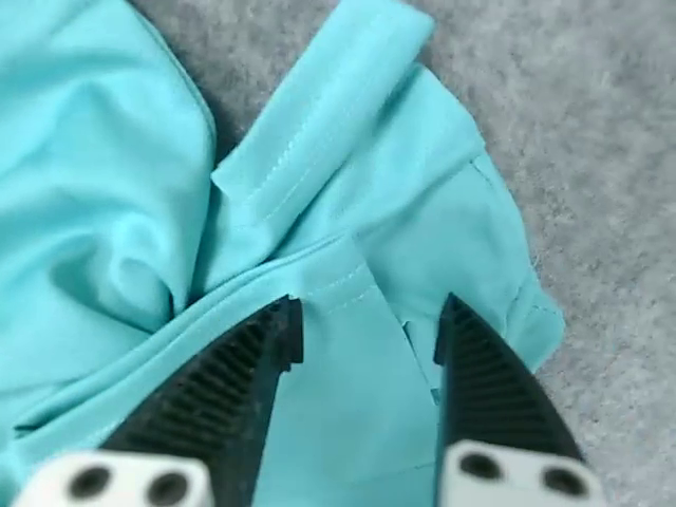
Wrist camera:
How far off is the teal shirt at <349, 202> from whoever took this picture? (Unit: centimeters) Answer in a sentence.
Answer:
The teal shirt at <349, 202> lies at roughly 13.3 cm from the camera.
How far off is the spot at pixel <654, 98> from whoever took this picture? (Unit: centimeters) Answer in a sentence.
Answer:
The spot at pixel <654, 98> lies at roughly 14.6 cm from the camera.
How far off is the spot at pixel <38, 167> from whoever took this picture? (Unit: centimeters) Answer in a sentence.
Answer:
The spot at pixel <38, 167> lies at roughly 12.1 cm from the camera.
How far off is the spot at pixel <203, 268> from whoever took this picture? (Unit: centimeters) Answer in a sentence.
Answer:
The spot at pixel <203, 268> lies at roughly 13.8 cm from the camera.
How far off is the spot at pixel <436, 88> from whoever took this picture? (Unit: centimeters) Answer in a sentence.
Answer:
The spot at pixel <436, 88> lies at roughly 12.8 cm from the camera.
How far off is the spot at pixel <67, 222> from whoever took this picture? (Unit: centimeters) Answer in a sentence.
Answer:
The spot at pixel <67, 222> lies at roughly 12.6 cm from the camera.
